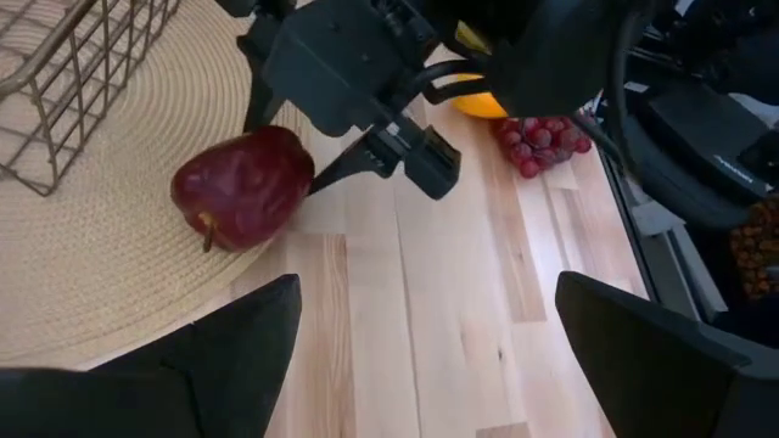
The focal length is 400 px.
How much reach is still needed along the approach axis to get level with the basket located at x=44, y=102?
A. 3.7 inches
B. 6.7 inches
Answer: B
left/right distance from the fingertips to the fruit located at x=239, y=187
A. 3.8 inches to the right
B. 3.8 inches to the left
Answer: B
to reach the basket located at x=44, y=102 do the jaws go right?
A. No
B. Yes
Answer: A
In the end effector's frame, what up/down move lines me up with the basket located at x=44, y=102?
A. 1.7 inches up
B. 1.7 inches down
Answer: A
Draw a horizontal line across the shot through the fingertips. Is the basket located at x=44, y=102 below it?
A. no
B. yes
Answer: A
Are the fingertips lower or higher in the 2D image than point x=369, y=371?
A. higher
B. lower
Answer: A
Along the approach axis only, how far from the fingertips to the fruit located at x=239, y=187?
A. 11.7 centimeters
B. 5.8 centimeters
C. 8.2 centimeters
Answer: A
